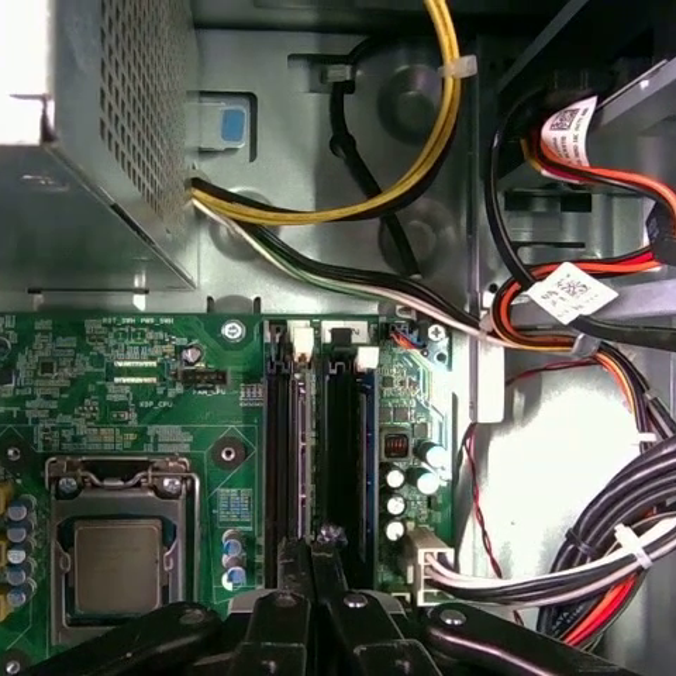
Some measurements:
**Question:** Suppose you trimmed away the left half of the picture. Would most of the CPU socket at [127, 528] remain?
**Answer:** no

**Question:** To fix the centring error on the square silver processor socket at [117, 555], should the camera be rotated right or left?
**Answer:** left

